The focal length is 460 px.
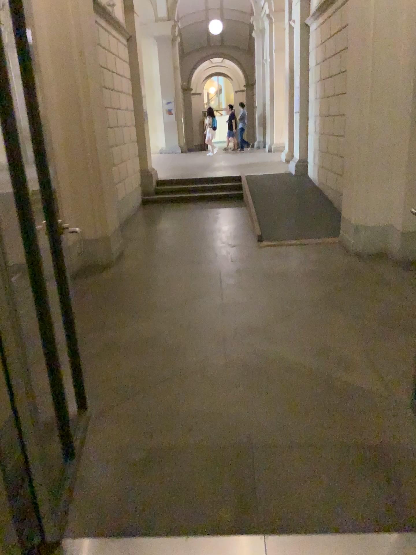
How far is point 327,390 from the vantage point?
2564 millimetres

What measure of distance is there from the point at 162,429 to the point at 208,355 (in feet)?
2.68

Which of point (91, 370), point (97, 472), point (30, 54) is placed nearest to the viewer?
point (30, 54)

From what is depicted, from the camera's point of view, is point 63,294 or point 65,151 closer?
point 63,294

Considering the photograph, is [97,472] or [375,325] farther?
[375,325]

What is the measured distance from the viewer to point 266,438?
2.21 metres

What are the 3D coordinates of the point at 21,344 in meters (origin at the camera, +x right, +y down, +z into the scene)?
(-0.64, 0.25, 1.59)

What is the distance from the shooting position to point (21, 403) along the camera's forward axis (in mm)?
1576

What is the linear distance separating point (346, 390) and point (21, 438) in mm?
1712

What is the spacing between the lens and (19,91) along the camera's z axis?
169 cm

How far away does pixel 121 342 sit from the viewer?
130 inches

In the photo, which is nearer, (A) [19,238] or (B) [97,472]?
(A) [19,238]

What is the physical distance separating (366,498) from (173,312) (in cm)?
224

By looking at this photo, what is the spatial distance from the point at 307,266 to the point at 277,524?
125 inches

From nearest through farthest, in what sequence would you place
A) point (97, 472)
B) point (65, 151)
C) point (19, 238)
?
point (19, 238)
point (97, 472)
point (65, 151)

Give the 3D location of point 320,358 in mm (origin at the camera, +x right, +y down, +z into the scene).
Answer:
(719, 546, 2916)

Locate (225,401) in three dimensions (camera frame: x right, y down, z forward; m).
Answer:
(0.10, 0.71, 2.53)

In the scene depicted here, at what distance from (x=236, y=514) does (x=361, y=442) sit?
0.72m

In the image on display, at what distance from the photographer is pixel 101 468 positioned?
2086mm

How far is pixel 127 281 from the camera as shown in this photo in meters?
4.53

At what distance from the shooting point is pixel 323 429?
88.5 inches

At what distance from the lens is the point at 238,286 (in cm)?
427

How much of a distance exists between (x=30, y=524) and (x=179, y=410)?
937 millimetres
